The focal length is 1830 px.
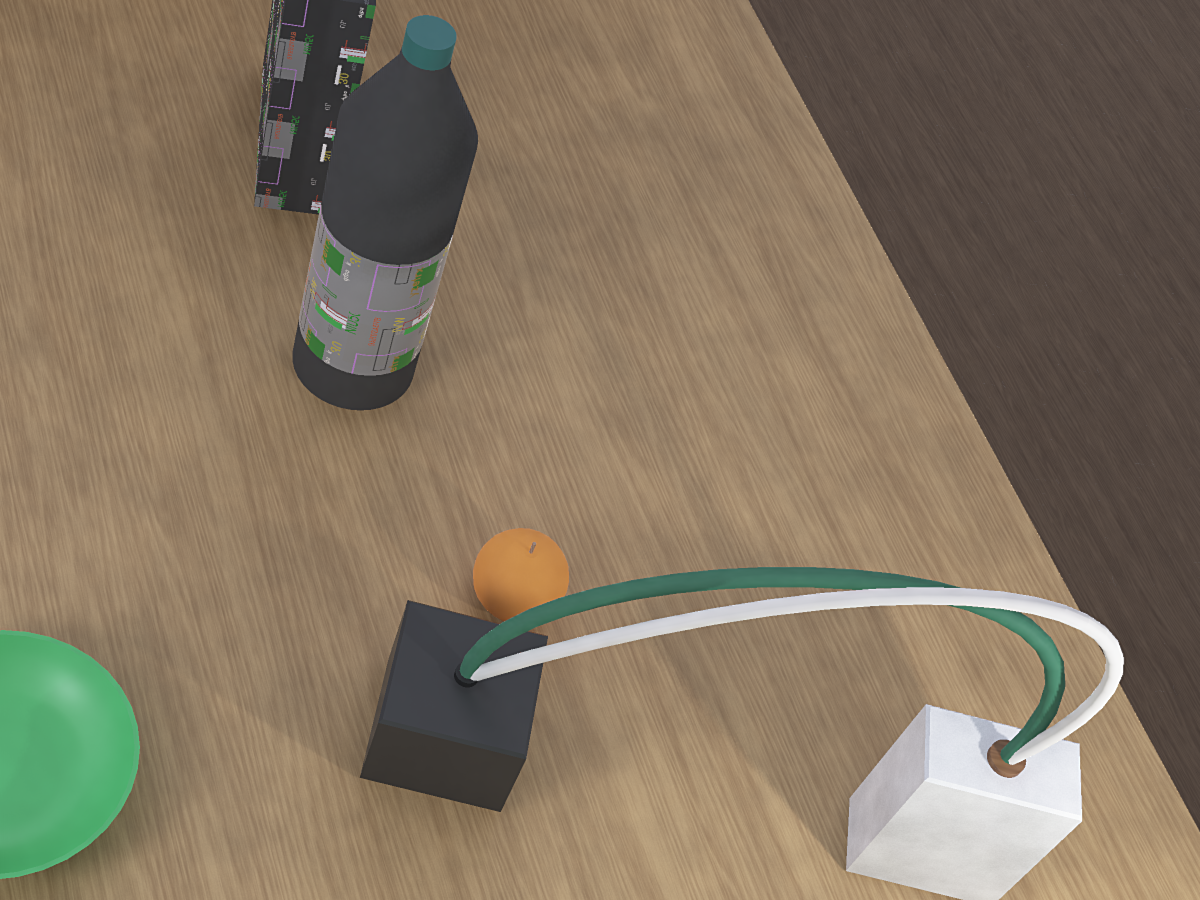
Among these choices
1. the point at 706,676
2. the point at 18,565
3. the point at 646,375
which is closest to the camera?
the point at 18,565

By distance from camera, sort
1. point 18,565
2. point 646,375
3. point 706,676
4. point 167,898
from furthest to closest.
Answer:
1. point 646,375
2. point 706,676
3. point 18,565
4. point 167,898

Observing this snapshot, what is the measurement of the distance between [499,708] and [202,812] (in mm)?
186

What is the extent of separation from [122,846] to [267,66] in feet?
2.024

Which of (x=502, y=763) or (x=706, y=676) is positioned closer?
(x=502, y=763)

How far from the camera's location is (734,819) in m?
1.172

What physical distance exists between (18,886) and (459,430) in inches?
17.31

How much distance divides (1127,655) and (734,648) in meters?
1.349

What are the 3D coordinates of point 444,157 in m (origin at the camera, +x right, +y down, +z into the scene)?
(-0.095, -0.178, 1.112)

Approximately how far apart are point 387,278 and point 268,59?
0.297 meters

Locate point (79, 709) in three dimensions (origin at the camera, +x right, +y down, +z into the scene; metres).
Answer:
(-0.310, 0.155, 1.089)

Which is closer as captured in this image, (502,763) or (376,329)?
(502,763)

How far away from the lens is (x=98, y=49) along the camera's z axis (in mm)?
1434

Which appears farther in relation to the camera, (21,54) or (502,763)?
(21,54)

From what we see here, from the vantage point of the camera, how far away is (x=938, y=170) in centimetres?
294.3

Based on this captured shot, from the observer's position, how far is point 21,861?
3.350 feet

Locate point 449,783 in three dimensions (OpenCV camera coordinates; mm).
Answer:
(-92, 203, 1111)

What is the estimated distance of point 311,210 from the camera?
4.544 feet

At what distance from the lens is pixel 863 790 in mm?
1177

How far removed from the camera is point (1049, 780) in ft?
3.573

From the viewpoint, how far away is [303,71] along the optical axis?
4.179ft

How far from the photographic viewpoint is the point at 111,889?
41.05 inches

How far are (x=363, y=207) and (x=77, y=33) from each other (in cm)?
44.0
